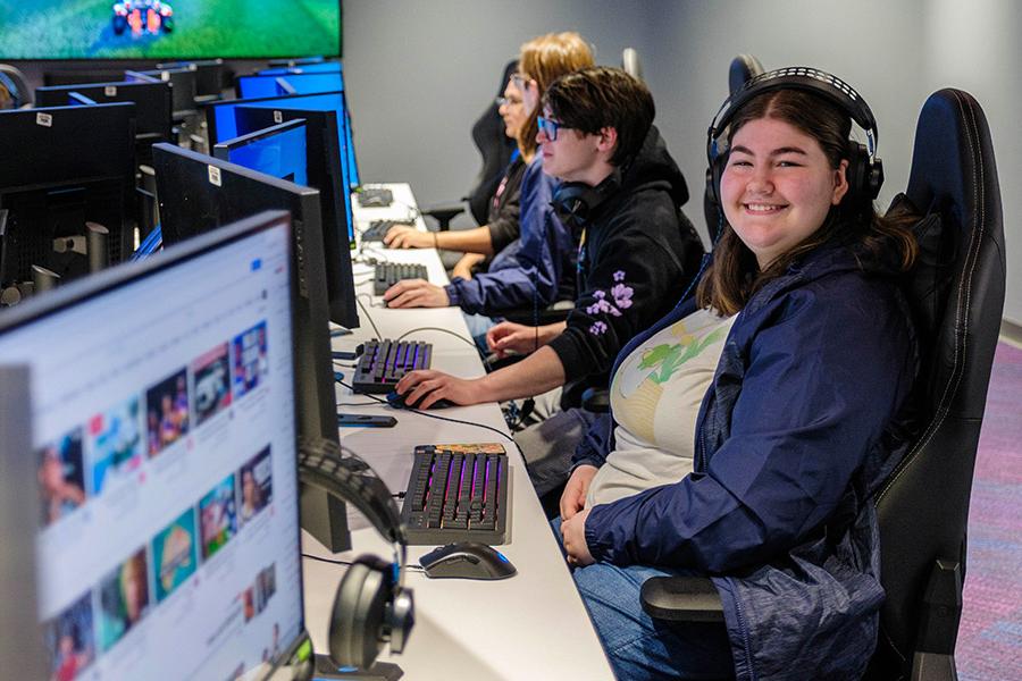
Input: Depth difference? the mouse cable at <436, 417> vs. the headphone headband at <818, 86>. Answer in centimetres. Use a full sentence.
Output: The mouse cable at <436, 417> sits deeper in the scene than the headphone headband at <818, 86>, by 45 centimetres.
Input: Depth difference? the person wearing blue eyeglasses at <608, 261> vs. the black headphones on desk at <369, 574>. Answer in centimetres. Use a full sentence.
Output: The person wearing blue eyeglasses at <608, 261> sits deeper in the scene than the black headphones on desk at <369, 574>, by 131 centimetres.
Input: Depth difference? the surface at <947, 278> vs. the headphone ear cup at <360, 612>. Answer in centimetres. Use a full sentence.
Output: The surface at <947, 278> sits deeper in the scene than the headphone ear cup at <360, 612>, by 41 centimetres.
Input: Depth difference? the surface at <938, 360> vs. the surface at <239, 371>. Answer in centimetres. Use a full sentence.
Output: The surface at <938, 360> sits deeper in the scene than the surface at <239, 371>, by 53 centimetres.
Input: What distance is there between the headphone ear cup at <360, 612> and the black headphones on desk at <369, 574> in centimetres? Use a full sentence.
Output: The Euclidean distance from the headphone ear cup at <360, 612> to the black headphones on desk at <369, 574> measures 4 centimetres.
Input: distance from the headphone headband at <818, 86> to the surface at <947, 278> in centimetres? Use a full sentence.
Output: Going straight from the headphone headband at <818, 86> to the surface at <947, 278> covers 32 centimetres.
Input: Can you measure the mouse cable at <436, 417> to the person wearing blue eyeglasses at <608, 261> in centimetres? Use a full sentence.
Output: As the crow flies, the mouse cable at <436, 417> to the person wearing blue eyeglasses at <608, 261> is 52 centimetres.
